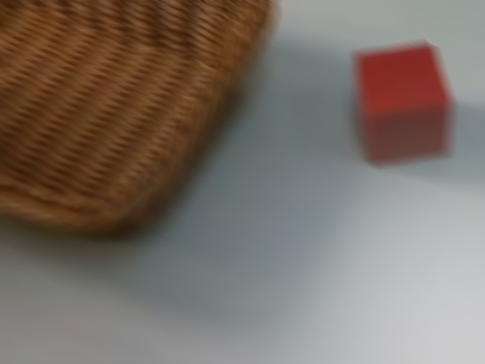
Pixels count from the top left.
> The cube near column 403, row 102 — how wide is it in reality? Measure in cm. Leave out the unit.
5.4
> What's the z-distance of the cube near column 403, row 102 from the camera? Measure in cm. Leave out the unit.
46.0
